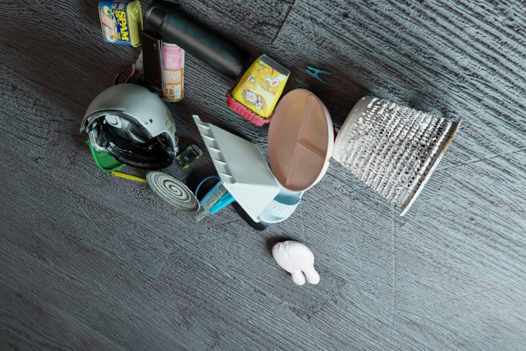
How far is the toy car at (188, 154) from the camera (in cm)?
121.5
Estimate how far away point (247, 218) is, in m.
1.251
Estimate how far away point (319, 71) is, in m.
0.977
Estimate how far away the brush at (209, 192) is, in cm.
124.0
